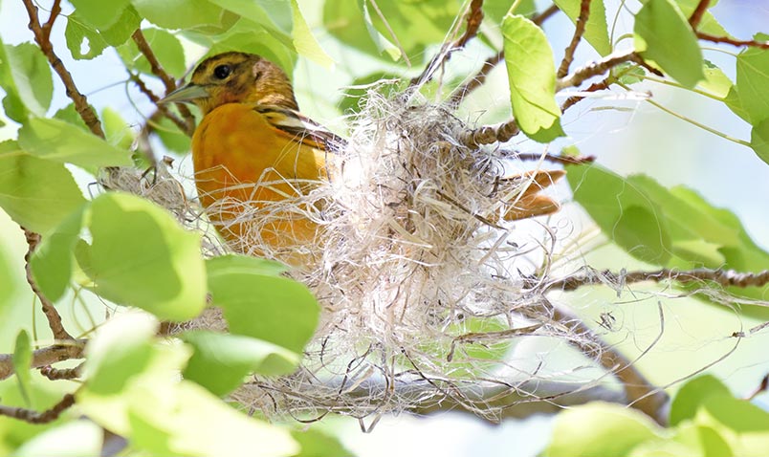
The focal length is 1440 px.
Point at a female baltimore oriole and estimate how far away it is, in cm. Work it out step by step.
Pixel: (274, 155)
Opposite edges: (162, 100), (555, 209)
Span in pixels = √((555 - 162)² + (209 - 100)²) = 408 px
True span ≈ 16.3 cm
Distance from the camera = focal length · true span / span in pixels = 1440 · 16.3 / 408 = 57.5 cm
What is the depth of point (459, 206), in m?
0.507
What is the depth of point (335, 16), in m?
0.549
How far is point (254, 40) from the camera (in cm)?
56.8
